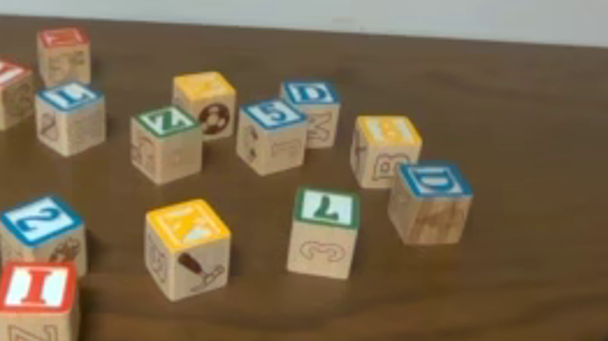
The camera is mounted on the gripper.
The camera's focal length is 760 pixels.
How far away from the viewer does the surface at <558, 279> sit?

Around 38.3cm.

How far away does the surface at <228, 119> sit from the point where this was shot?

Around 44.3cm.

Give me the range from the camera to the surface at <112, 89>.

Around 49.6cm.

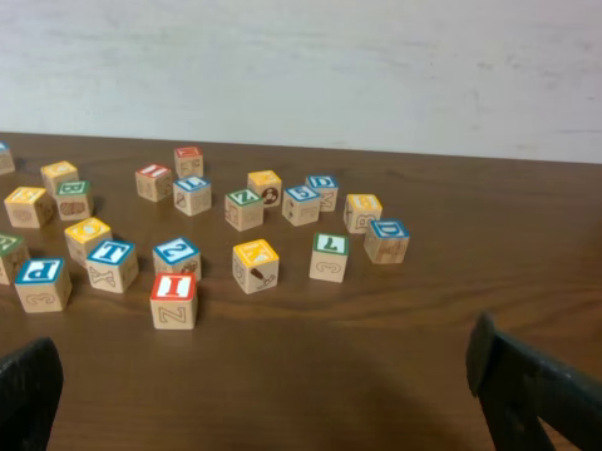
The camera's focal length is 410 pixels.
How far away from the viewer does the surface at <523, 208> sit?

Around 50.9cm.

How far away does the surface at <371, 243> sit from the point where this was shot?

Around 38.7cm.

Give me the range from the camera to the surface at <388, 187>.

Around 52.5cm.

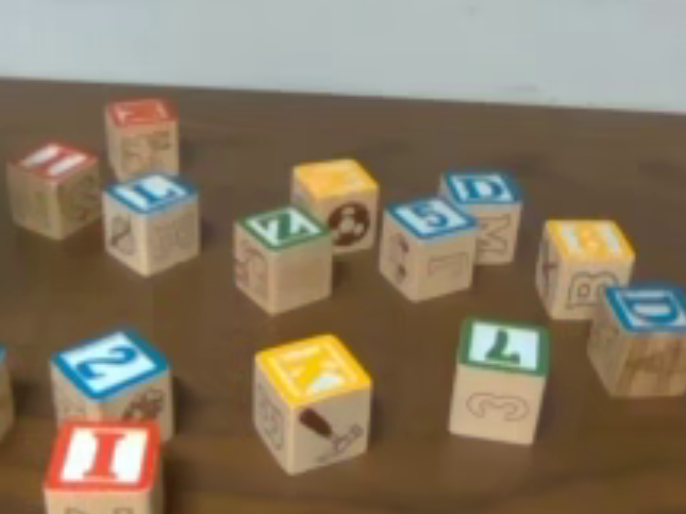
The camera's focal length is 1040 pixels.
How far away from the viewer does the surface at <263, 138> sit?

Around 55.9cm.

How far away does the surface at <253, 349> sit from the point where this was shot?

Around 39.6cm.

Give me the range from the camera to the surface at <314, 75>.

Around 61.2cm.

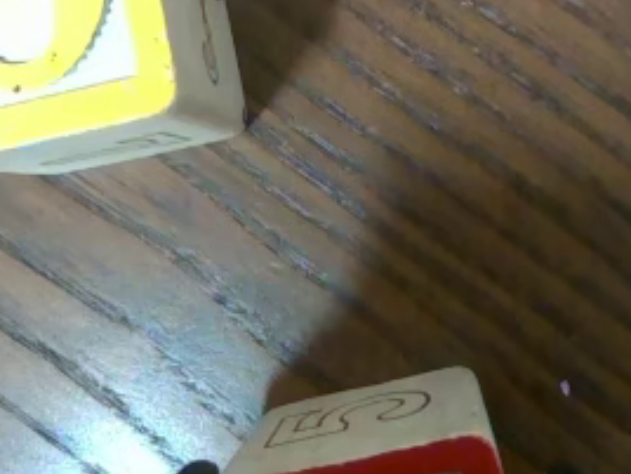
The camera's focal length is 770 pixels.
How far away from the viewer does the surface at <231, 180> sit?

Around 10.6cm.

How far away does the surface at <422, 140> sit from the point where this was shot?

Around 10.2cm.

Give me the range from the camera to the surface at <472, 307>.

Around 10.2cm.

